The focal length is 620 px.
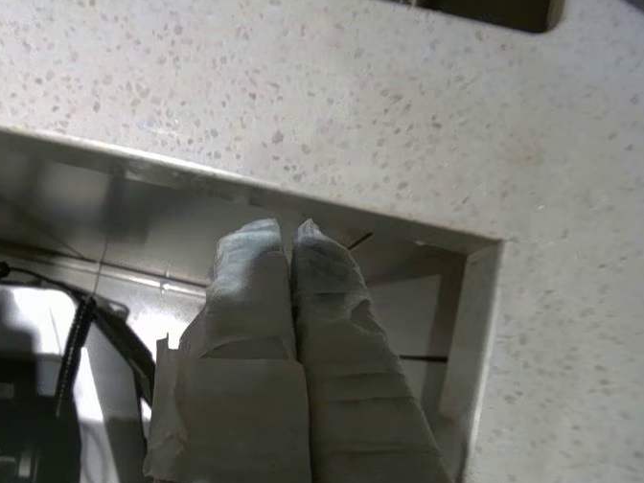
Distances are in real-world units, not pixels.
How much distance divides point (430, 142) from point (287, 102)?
66 mm

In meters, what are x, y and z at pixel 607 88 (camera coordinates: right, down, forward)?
(0.127, -0.068, 0.308)

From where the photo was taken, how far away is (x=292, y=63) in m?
0.28

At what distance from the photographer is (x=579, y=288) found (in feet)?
0.95

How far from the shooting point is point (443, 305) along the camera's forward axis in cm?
32.7

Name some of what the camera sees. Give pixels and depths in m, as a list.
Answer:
- counter (279, 109): 0.279 m

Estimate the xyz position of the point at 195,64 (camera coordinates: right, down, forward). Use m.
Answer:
(-0.057, -0.079, 0.277)

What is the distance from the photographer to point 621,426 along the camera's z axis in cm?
28.4

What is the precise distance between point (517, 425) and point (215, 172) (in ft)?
0.56

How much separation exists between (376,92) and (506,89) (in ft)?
0.20

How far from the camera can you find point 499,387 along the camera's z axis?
10.90 inches

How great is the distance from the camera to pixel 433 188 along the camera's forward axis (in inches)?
11.25

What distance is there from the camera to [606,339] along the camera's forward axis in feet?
0.95

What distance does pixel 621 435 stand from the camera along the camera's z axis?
0.28 meters

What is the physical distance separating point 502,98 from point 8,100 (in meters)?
0.22
